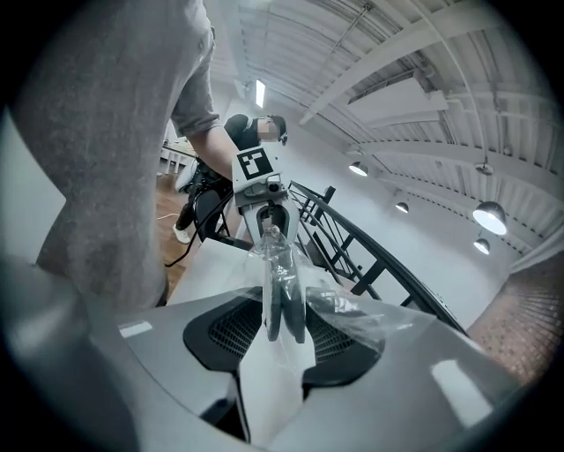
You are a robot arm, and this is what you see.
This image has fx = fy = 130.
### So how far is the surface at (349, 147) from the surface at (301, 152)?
~5.5 ft

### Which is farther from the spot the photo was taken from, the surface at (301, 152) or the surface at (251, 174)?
the surface at (301, 152)

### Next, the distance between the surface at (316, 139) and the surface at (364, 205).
~10.3 ft

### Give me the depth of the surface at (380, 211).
~16.5 ft

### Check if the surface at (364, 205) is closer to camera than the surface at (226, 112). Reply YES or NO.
NO

